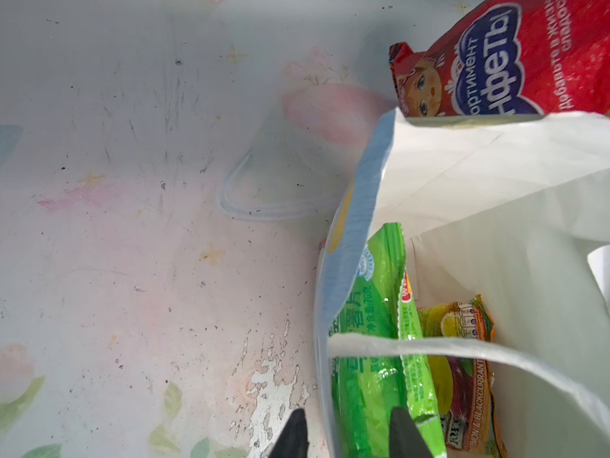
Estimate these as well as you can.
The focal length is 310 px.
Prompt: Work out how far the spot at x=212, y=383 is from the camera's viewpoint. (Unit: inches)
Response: 12.7

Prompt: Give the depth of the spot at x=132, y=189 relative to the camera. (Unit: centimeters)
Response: 34.9

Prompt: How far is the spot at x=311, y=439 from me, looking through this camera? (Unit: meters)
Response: 0.318

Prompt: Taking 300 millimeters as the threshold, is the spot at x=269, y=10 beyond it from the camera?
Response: Yes

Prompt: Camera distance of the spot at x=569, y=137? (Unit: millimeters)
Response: 110

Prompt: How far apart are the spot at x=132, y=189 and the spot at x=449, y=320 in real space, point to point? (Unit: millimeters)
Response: 333

